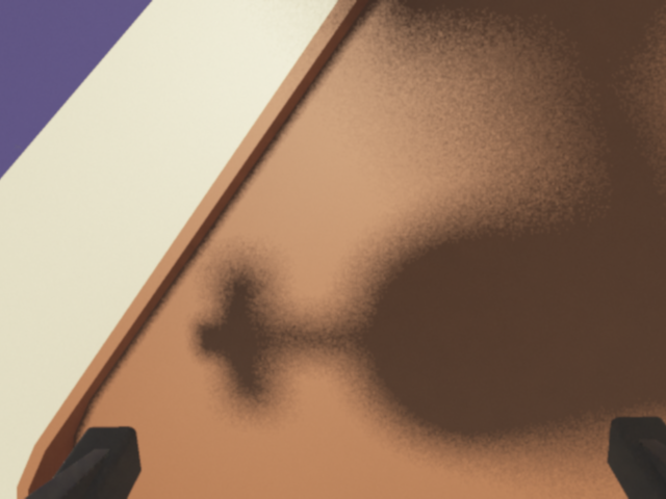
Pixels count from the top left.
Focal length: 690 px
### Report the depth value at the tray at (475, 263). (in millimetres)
157 mm.

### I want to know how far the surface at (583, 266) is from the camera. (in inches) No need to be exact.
6 in.

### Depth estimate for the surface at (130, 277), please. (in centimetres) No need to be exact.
17 cm.

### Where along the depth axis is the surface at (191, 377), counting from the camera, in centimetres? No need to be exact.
18 cm.

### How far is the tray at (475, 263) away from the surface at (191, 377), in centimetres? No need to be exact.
8 cm.

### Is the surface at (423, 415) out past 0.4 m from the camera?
No.

